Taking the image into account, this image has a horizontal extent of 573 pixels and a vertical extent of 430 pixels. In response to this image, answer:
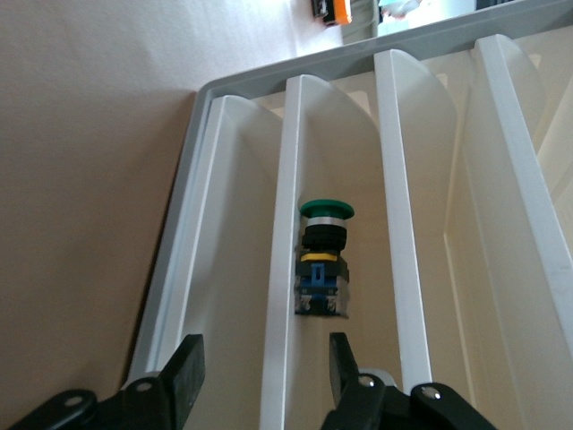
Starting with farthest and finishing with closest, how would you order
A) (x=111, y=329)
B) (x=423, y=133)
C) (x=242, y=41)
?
(x=242, y=41), (x=423, y=133), (x=111, y=329)

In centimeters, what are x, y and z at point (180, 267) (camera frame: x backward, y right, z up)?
(-22.0, -6.9, -3.1)

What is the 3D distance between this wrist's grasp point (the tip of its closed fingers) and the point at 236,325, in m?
0.097

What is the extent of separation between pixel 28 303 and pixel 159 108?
5.91 inches

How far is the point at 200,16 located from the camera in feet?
1.011

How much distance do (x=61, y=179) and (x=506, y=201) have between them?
9.36 inches

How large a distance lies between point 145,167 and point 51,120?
0.213 feet

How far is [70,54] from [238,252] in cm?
16.4

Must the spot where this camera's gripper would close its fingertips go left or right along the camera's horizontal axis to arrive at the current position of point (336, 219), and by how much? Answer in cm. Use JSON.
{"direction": "right", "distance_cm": 4.1}

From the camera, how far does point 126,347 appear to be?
19.7 centimetres

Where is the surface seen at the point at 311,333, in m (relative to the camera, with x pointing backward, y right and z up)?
(-0.218, 0.014, -0.072)

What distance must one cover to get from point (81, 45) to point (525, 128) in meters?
0.245

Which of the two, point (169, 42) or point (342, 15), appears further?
point (342, 15)

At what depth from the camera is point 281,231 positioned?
214mm

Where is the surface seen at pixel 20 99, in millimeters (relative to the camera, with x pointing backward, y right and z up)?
(-152, -119, 52)

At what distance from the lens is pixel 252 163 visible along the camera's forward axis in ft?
1.036

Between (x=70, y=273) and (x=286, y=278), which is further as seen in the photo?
(x=286, y=278)

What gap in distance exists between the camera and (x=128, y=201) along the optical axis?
8.18 inches

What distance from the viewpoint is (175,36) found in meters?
0.270

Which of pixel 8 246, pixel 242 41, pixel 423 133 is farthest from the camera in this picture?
pixel 242 41

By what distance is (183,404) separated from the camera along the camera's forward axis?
12.9 centimetres

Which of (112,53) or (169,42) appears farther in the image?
(169,42)

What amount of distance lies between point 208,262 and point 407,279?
13.1 cm

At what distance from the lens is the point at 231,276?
10.19 inches

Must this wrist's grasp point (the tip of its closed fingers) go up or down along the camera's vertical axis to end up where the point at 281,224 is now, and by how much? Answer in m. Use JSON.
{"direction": "up", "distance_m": 0.059}

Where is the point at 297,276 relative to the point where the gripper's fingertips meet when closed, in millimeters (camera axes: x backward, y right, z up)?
(-49, 15, 27)

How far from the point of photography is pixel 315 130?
0.958 feet
